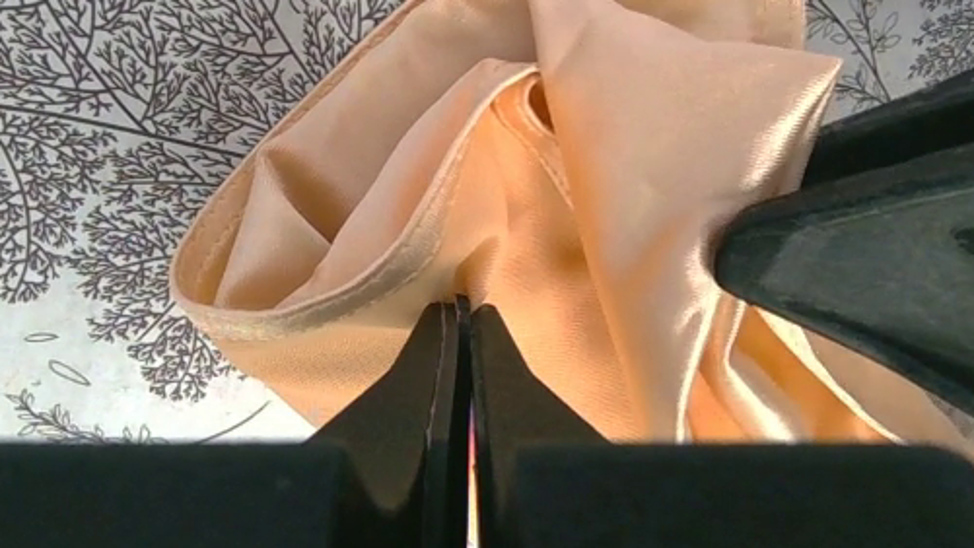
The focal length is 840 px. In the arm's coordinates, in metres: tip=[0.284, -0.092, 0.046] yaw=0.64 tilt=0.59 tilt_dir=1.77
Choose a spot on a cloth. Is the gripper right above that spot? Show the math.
Cloth: pixel (518, 164)
Going straight down, the gripper lands at: (422, 238)
Offset right in the picture ≈ 0.012 m
Offset up in the picture ≈ 0.025 m
Picture right, in the arm's axes = (cos(yaw), sin(yaw)) = (cos(0.64), sin(0.64)) = (0.802, 0.597)
Picture up, in the arm's axes = (-sin(yaw), cos(yaw)) = (-0.597, 0.802)
Move = offset right * picture right + offset up * picture up = 0.012 * (0.802, 0.597) + 0.025 * (-0.597, 0.802) = (-0.005, 0.027) m
Target = tip + move = (0.284, -0.092) + (-0.005, 0.027) = (0.279, -0.065) m
Distance to move = sqrt((-0.005)^2 + 0.027^2) = 0.027 m
Lined up (within 0.02 m)? 0.027 >= 0.02, so no
